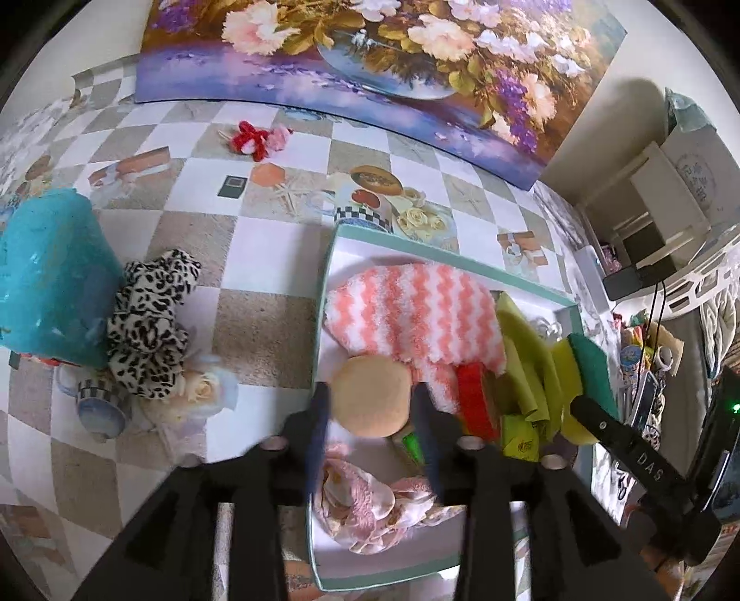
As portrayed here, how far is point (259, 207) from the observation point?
19.9 cm

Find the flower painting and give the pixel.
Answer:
(370, 60)

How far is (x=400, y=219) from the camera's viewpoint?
9.68 inches

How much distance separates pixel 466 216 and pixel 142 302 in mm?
300

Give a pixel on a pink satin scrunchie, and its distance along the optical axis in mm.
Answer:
[366,504], 114 mm

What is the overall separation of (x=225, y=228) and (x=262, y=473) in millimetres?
179

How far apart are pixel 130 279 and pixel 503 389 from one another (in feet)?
0.859

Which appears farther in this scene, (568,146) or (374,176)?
(568,146)

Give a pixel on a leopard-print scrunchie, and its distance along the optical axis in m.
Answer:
[148,324], 0.113 m

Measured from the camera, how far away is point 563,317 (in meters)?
0.286

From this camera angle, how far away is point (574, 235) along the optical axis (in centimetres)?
41.4

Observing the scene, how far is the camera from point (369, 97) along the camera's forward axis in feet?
0.844

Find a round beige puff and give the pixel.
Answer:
(370, 402)

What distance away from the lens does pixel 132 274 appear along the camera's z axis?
123 millimetres

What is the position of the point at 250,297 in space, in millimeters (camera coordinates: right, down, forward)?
(-78, -13, 176)

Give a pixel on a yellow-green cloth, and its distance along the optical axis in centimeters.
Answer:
(527, 352), 20.9 centimeters

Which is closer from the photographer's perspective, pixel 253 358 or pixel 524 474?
pixel 524 474

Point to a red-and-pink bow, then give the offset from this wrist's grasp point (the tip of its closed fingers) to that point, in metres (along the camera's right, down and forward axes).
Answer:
(255, 139), offset (-0.099, -0.190, 0.067)

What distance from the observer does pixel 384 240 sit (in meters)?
0.198

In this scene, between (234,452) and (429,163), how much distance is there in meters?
0.342

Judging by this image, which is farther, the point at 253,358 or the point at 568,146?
the point at 568,146

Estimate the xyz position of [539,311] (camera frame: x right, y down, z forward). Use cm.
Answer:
(19.3, -0.7, 27.9)

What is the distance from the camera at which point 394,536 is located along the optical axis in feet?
0.424
